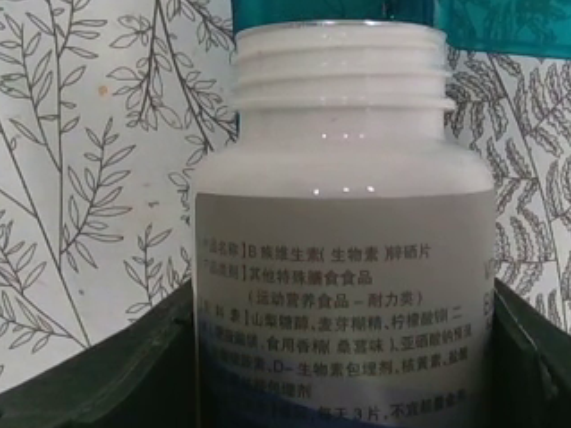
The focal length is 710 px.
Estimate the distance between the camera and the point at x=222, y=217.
10.4 cm
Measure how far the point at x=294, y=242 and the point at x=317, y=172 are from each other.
1.0 cm
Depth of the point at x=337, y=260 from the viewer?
9.6 cm
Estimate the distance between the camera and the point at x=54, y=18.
16.0 cm
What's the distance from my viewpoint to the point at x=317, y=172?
9.8 cm
